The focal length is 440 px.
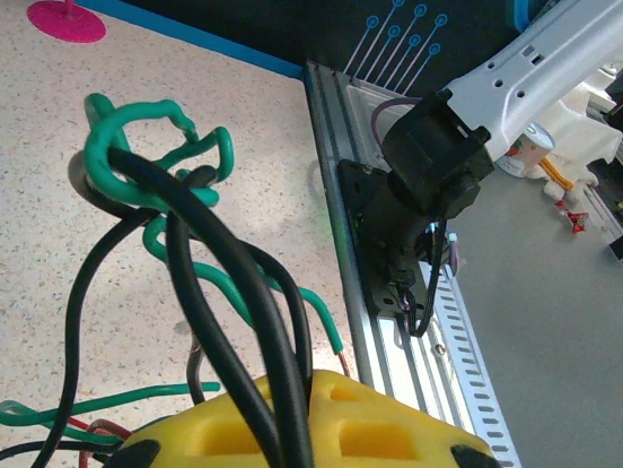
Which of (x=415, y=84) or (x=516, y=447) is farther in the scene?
(x=415, y=84)

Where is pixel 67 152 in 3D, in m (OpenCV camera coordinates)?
(-0.203, -0.068, 0.357)

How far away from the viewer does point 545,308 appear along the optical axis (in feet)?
1.705

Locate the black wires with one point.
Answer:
[219, 305]

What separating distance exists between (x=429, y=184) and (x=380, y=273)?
104 mm

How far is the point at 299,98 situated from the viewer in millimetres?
572

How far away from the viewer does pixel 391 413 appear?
73mm

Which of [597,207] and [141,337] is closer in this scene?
[141,337]

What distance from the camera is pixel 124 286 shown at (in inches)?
12.08

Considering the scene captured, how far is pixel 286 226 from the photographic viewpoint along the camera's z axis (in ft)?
1.359

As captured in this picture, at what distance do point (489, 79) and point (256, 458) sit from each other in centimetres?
35.1

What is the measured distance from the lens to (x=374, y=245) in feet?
1.418

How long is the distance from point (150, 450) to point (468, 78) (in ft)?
1.182

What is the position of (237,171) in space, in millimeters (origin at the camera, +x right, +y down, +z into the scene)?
(-73, -62, 434)

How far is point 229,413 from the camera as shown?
0.072m

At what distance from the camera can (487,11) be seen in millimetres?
623

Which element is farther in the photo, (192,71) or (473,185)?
(192,71)

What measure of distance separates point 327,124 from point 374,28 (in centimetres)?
17.4
